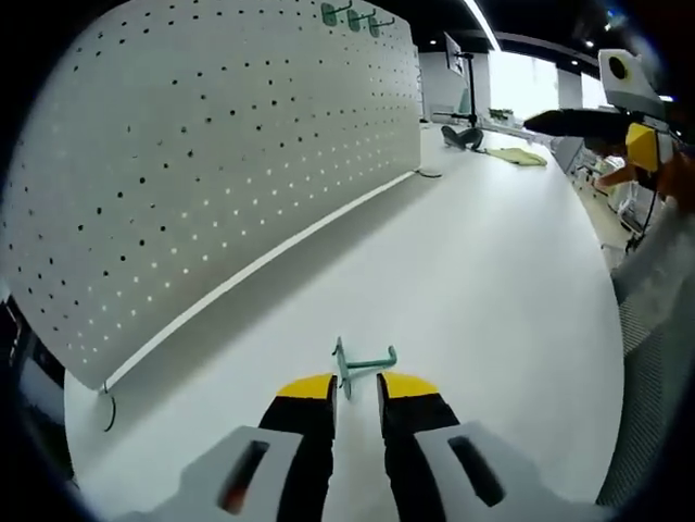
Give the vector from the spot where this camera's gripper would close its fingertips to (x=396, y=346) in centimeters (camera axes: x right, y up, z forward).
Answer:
(3.6, -1.0, 4.1)

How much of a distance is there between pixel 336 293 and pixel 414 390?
0.465ft

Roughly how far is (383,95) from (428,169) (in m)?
0.230

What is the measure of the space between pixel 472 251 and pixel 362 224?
0.495 ft

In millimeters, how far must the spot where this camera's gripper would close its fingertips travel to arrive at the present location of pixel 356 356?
42

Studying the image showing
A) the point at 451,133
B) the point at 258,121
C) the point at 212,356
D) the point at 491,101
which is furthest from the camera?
the point at 491,101

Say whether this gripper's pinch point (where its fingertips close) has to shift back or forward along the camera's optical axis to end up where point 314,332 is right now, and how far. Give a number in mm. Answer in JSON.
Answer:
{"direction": "forward", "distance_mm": 60}

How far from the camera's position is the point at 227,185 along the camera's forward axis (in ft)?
0.641

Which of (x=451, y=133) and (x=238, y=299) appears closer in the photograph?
(x=238, y=299)

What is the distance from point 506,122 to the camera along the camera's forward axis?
8.258 feet

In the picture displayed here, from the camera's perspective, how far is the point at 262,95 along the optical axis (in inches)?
6.94

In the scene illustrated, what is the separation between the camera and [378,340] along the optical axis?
0.560ft

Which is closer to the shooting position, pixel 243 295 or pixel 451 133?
pixel 243 295

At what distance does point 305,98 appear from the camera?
215mm

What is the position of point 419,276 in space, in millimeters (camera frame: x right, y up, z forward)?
(66, -10, 221)

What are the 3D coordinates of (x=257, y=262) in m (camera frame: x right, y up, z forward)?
(-0.119, 0.005, 0.271)

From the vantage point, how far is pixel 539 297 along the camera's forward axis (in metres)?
0.173

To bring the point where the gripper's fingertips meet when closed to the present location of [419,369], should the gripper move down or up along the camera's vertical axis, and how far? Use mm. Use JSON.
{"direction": "down", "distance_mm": 23}

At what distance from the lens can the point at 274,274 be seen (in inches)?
9.79

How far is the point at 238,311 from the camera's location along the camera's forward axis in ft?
0.685

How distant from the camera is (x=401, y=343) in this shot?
167 mm

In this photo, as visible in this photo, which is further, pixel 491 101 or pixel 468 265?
pixel 491 101

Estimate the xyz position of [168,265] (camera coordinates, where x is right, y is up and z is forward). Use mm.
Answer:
(-181, 1, 172)

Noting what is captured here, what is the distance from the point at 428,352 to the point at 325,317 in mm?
92

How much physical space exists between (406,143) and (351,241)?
0.279 meters

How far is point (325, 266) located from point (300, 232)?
0.076 metres

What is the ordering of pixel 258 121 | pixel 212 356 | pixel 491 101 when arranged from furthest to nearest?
pixel 491 101, pixel 258 121, pixel 212 356
